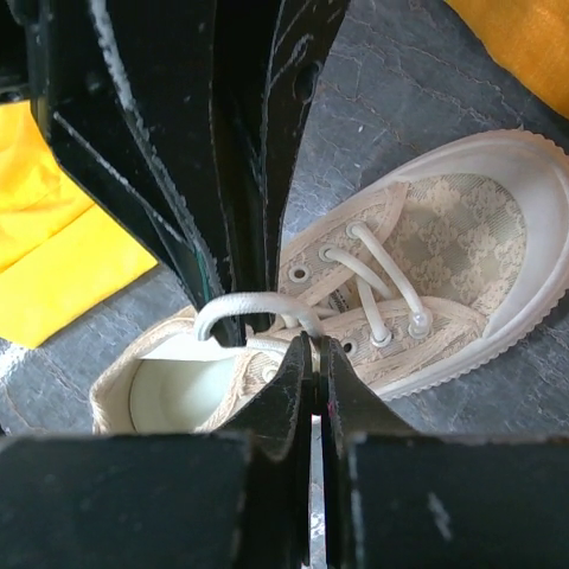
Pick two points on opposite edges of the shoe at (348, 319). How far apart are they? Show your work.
True span: about 8.3 cm
Edges: (297, 236), (396, 396)
Span in pixels = sqrt((396 - 297)^2 + (396 - 236)^2) = 188 px
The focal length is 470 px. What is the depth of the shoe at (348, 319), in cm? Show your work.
Distance from the camera = focal length * true span / span in pixels = 470 * 8.3 / 188 = 20.8 cm
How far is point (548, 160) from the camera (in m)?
0.18
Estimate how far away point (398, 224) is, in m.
0.21
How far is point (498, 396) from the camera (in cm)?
23.0
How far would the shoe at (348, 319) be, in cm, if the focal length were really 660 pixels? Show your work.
Distance from the camera = focal length * true span / span in pixels = 660 * 8.3 / 188 = 29.1 cm
